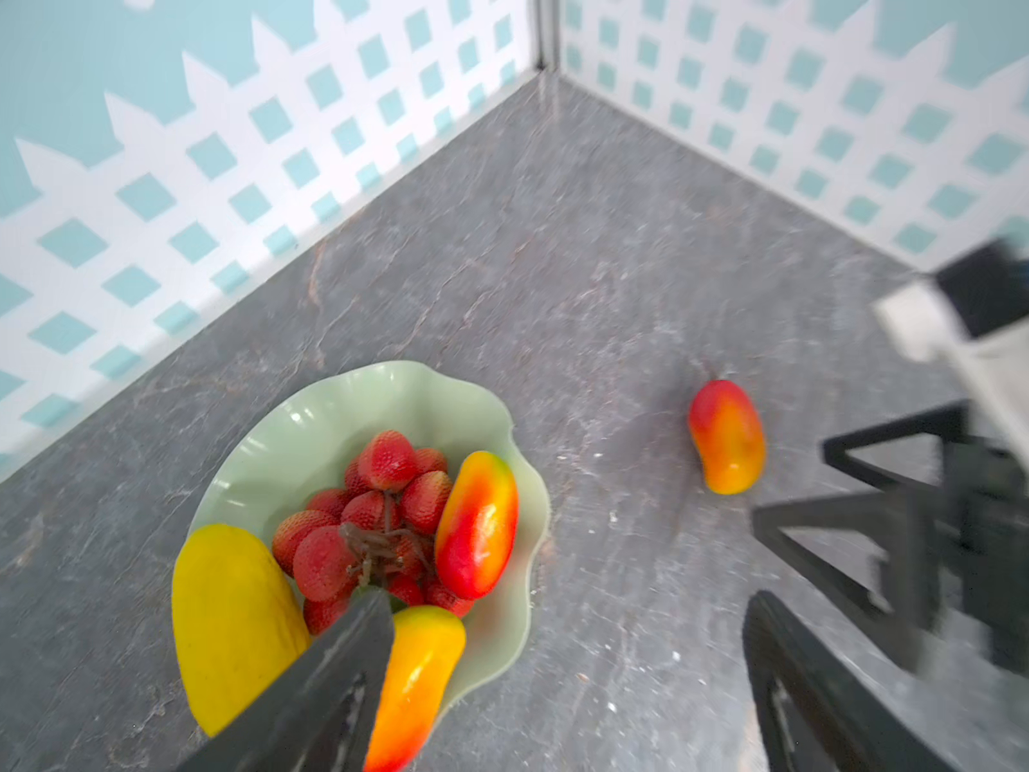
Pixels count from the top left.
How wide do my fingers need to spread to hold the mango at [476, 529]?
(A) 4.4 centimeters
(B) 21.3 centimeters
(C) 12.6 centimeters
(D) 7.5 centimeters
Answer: (A)
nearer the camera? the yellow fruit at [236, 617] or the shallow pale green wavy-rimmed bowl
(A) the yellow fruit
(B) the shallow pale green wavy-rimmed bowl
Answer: (A)
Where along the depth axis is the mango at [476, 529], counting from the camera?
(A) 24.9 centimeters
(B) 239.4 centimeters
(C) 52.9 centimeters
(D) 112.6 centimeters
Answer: (A)
